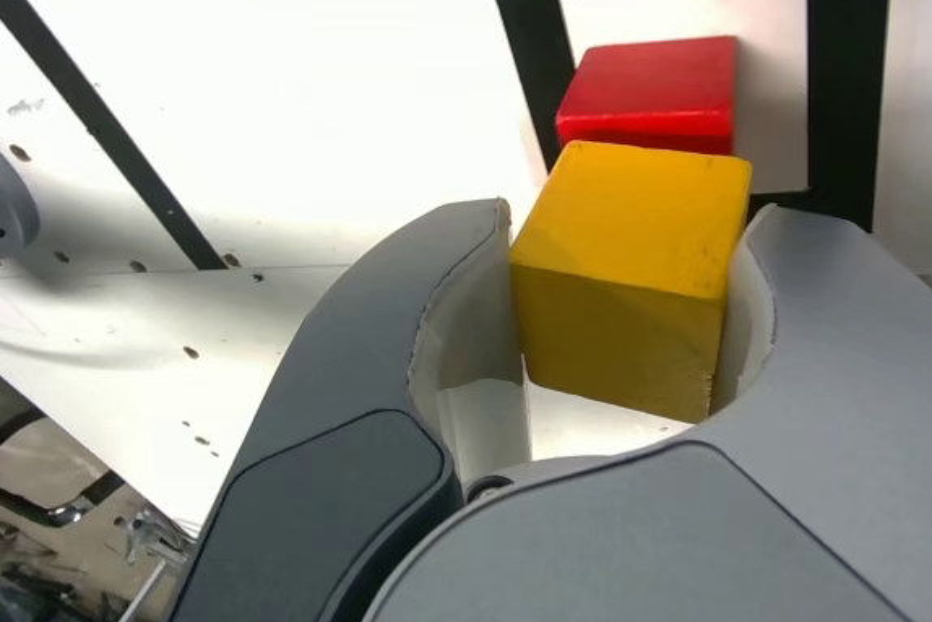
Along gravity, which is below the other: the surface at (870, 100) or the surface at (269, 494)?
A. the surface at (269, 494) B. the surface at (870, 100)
B

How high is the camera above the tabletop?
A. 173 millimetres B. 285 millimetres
A

